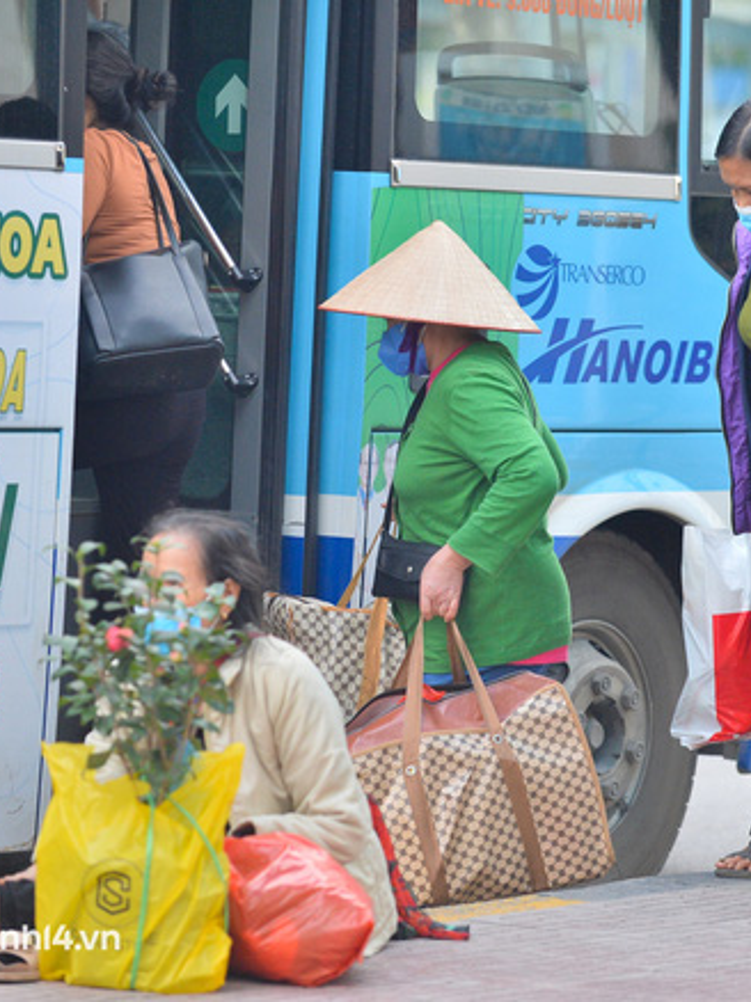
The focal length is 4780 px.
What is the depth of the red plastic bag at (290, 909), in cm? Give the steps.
Endpoints: (298, 835), (298, 985)
Actual size ≈ 28.7 cm
Apparent size = 985 - 835 = 150 px
Distance from the camera = focal length × actual size / apparent size = 4780 × 28.7 / 150 = 914.6 cm
